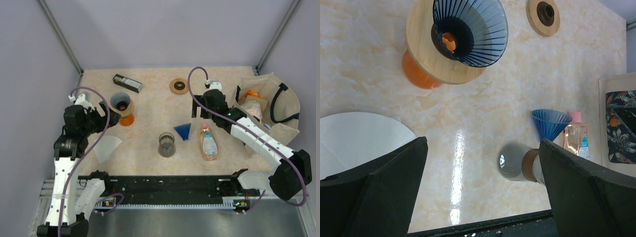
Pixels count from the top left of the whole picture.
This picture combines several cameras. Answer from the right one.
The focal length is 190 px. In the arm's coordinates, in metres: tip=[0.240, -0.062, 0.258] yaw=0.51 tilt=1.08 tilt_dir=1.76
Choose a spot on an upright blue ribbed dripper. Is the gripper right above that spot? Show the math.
Upright blue ribbed dripper: pixel (468, 29)
Spot straight below the gripper: (418, 142)
Gap right in the picture ≈ 0.032 m
Gap up in the picture ≈ 0.154 m
Picture right, in the arm's axes = (cos(yaw), sin(yaw)) = (cos(0.51), sin(0.51)) = (0.873, 0.488)
Picture up, in the arm's axes = (-sin(yaw), cos(yaw)) = (-0.488, 0.873)
Move = gap right · picture right + gap up · picture up = 0.032 · (0.873, 0.488) + 0.154 · (-0.488, 0.873) = (-0.047, 0.150) m
New position = tip + move = (0.240, -0.062) + (-0.047, 0.150) = (0.193, 0.088) m
Distance to move = √((-0.047)² + 0.150²) = 0.157 m
Lined up (within 0.02 m)? 0.157 ≥ 0.02, so no
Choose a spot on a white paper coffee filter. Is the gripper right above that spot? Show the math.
White paper coffee filter: pixel (359, 141)
Spot straight below the gripper: (418, 142)
Gap right in the picture ≈ -0.095 m
Gap up in the picture ≈ 0.003 m
Picture right, in the arm's axes = (cos(yaw), sin(yaw)) = (cos(0.51), sin(0.51)) = (0.873, 0.488)
Picture up, in the arm's axes = (-sin(yaw), cos(yaw)) = (-0.488, 0.873)
Move = gap right · picture right + gap up · picture up = -0.095 · (0.873, 0.488) + 0.003 · (-0.488, 0.873) = (-0.084, -0.044) m
New position = tip + move = (0.240, -0.062) + (-0.084, -0.044) = (0.156, -0.106) m
Distance to move = √((-0.084)² + (-0.044)²) = 0.095 m
Lined up (within 0.02 m)? 0.095 ≥ 0.02, so no
